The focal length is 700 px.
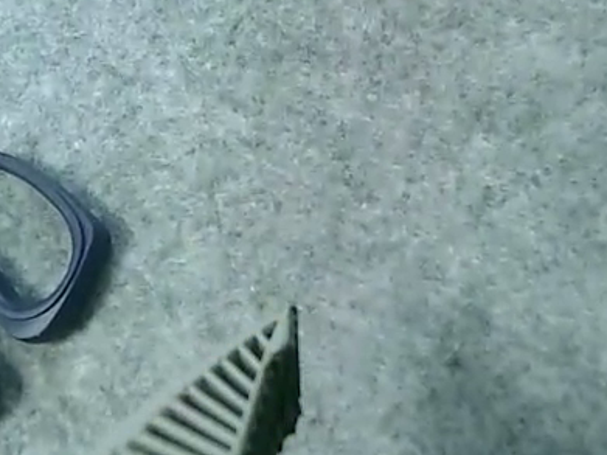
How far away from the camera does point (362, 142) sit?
0.542 feet

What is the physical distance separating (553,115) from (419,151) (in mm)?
31

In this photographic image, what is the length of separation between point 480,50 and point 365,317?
0.225 ft

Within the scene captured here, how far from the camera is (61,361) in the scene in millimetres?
174

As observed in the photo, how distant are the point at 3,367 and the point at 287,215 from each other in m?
0.08

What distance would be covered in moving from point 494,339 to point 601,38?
73 mm

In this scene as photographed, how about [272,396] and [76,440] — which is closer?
[272,396]

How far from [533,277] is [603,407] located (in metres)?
0.03

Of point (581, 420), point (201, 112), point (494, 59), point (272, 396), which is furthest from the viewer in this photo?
point (201, 112)

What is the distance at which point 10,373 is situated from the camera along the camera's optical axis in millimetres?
177

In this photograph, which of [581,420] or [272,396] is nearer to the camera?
[272,396]

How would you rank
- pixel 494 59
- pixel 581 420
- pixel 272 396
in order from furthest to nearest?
pixel 494 59 > pixel 581 420 > pixel 272 396

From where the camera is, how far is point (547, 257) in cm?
14.5

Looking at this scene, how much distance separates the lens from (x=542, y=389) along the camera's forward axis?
0.455 ft

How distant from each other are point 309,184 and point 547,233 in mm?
56

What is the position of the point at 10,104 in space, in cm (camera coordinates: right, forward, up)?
(-8.0, 20.0, 3.4)

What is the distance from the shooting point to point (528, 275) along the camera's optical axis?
0.477ft

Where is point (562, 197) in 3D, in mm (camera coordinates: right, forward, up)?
(56, 147, 6)

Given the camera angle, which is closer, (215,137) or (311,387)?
(311,387)

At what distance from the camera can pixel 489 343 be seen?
0.14 m

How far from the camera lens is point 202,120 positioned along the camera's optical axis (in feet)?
0.59

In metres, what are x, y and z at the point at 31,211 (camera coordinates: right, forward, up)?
(-0.069, 0.188, 0.004)

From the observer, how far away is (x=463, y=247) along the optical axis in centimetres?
15.1
